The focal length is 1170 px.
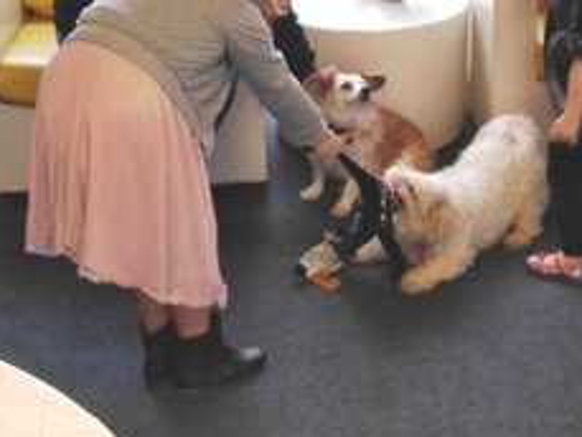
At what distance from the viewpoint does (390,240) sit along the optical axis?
2772 mm

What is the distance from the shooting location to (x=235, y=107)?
3178 millimetres

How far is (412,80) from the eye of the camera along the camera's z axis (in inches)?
129

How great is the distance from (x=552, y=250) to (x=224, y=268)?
32.8 inches

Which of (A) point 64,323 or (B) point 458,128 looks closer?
(A) point 64,323

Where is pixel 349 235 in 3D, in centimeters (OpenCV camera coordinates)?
(14, 4, 286)

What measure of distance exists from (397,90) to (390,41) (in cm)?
15

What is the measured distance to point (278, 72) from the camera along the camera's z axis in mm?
2267

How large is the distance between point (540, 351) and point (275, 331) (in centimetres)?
59

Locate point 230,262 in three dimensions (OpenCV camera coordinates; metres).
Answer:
(-0.15, 0.11, 2.97)

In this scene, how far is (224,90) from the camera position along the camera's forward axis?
2.32m

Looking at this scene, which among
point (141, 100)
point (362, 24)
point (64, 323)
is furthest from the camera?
point (362, 24)

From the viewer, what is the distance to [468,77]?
11.6 ft

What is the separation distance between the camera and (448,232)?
2.77m

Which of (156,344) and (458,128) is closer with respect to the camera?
(156,344)

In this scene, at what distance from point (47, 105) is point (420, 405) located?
37.3 inches

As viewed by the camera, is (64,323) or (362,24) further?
(362,24)

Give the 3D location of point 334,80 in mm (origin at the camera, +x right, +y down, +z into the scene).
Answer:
(112, -358, 3022)

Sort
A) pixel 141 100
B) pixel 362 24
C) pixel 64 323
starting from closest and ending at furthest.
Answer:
1. pixel 141 100
2. pixel 64 323
3. pixel 362 24

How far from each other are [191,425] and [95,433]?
1145 millimetres

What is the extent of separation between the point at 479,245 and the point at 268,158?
0.89 meters

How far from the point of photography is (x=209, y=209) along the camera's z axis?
7.55ft

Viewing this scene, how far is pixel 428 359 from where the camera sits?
256 cm
